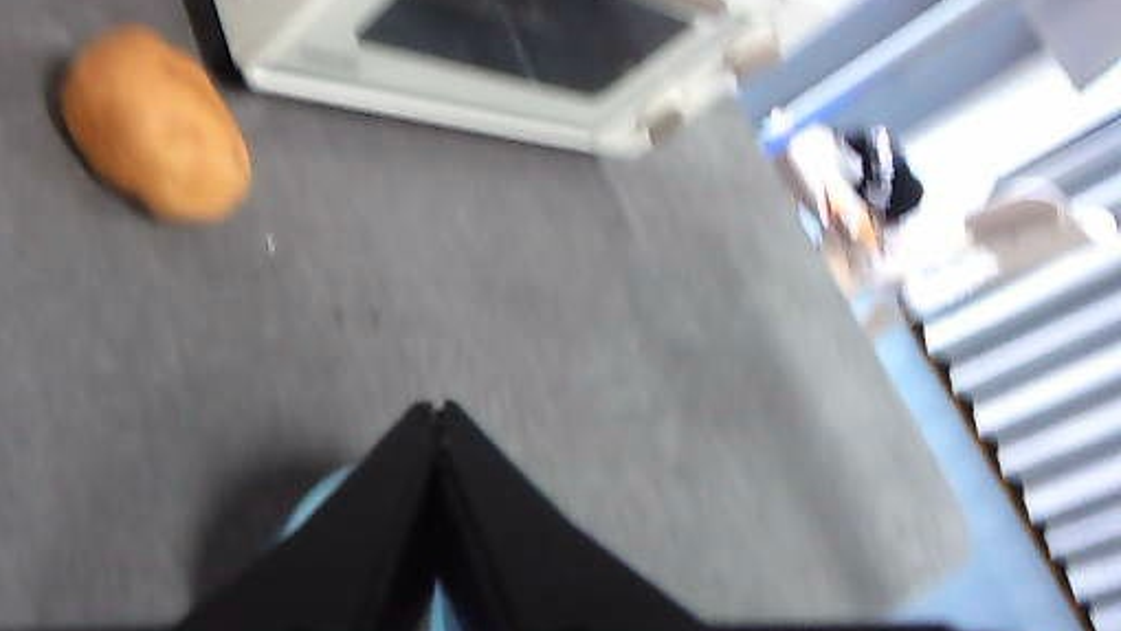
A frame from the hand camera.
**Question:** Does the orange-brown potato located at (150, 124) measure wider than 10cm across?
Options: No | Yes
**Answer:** No

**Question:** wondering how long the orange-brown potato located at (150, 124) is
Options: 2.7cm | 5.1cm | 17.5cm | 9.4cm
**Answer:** 9.4cm

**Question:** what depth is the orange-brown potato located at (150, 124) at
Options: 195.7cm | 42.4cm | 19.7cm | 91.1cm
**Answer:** 42.4cm

